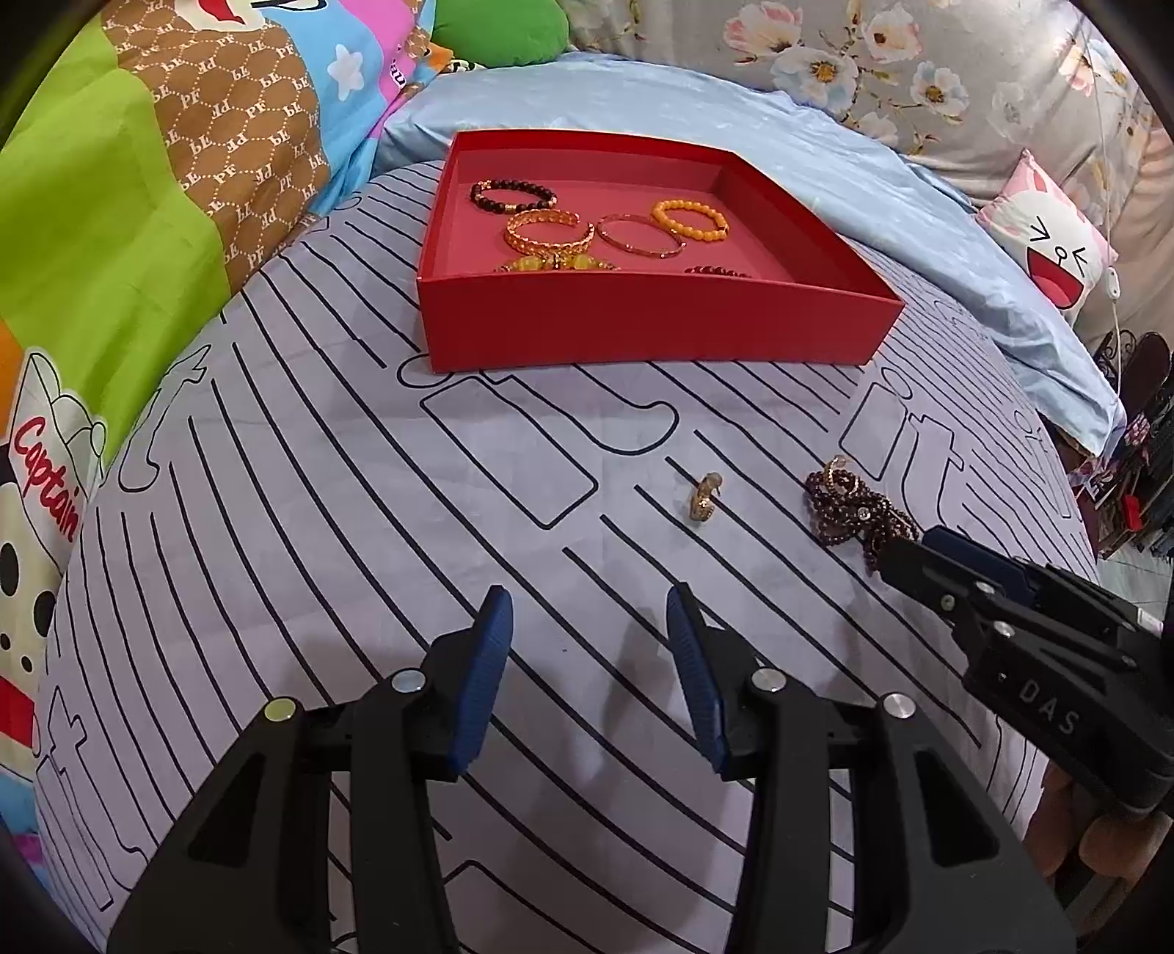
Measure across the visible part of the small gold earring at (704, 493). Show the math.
Actual size ≈ 1.9 cm
Opposite edges: (696, 522), (711, 472)
Size in pixels = √((711 - 696)² + (522 - 472)²) = 52 px
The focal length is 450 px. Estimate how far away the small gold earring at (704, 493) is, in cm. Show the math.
Depth = focal length · actual size / size in pixels = 450 · 1.9 / 52 = 16.4 cm
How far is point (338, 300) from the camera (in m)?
0.207
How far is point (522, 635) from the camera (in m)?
0.133
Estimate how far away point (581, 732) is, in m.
0.119
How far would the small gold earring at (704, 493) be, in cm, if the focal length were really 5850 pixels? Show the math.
Depth = focal length · actual size / size in pixels = 5850 · 1.9 / 52 = 213.8 cm
